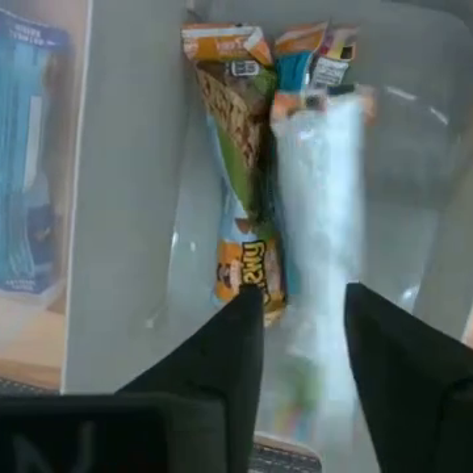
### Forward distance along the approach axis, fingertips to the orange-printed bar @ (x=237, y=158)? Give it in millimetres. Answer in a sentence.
In the gripper's forward direction, the gap from the tips to the orange-printed bar @ (x=237, y=158) measures 82 mm.

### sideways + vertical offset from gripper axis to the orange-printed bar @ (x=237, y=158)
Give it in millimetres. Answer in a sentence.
The alignment correction needed for the orange-printed bar @ (x=237, y=158) in the gripper's own frame is 25 mm to the left and 22 mm up.

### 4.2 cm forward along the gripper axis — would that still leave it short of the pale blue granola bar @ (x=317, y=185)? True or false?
True.

